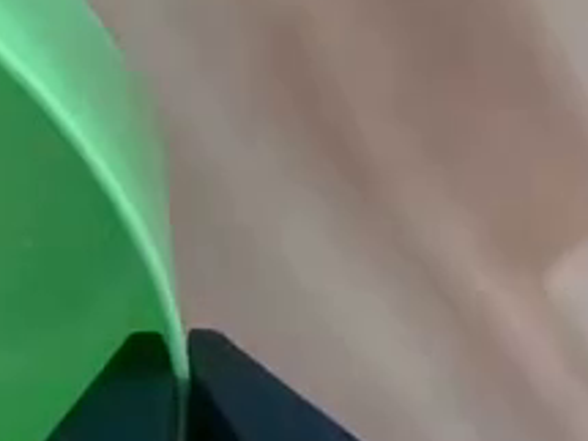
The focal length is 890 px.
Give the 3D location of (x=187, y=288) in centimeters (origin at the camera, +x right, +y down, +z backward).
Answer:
(-2.5, 1.6, -20.2)

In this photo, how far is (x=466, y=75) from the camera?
21.3cm

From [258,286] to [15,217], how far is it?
3.23 inches

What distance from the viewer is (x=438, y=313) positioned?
222 mm

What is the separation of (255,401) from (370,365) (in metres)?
0.138

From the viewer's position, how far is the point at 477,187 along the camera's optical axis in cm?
21.9

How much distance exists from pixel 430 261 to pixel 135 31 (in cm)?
8.8

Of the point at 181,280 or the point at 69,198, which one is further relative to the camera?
the point at 181,280

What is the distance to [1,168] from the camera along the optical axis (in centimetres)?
13.2

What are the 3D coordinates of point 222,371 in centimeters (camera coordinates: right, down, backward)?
(-0.8, 1.5, -9.1)

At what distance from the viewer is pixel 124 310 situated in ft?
0.433

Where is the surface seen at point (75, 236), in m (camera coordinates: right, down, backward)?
(-0.034, 0.003, -0.134)

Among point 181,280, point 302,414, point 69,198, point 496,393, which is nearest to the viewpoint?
point 302,414

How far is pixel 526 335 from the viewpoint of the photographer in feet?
0.758

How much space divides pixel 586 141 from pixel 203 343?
151 mm

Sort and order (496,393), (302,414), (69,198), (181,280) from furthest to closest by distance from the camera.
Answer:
(496,393) > (181,280) > (69,198) > (302,414)

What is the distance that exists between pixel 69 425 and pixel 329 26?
0.142 m

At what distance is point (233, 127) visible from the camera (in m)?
0.198

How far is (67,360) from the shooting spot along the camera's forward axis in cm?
13.6

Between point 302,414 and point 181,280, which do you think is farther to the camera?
point 181,280

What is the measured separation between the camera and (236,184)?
0.201m

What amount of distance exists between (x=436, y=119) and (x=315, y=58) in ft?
0.105
